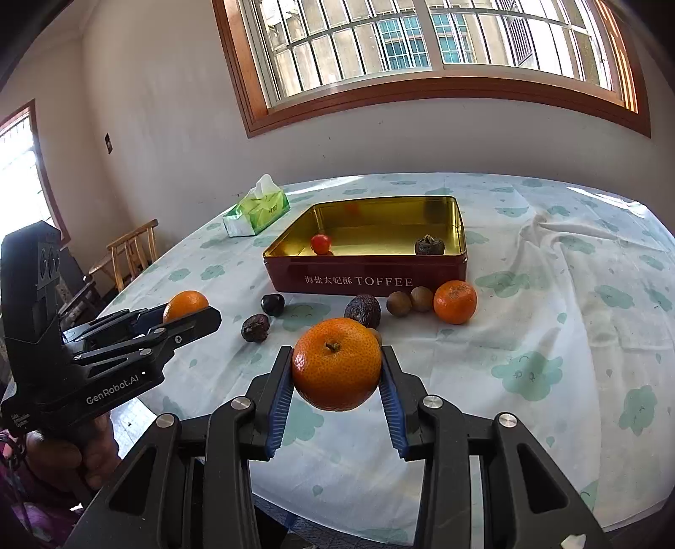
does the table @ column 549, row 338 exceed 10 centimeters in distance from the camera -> yes
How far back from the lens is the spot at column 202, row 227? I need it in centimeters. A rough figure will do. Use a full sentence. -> From the viewpoint of this photo, the spot at column 202, row 227 is 70 centimeters away.
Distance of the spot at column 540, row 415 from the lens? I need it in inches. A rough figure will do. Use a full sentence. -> In camera coordinates, the spot at column 540, row 415 has a depth of 5 inches.
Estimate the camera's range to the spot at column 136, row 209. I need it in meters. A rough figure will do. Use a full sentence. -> The spot at column 136, row 209 appears at a camera distance of 1.79 meters.
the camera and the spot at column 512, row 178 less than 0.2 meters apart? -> no
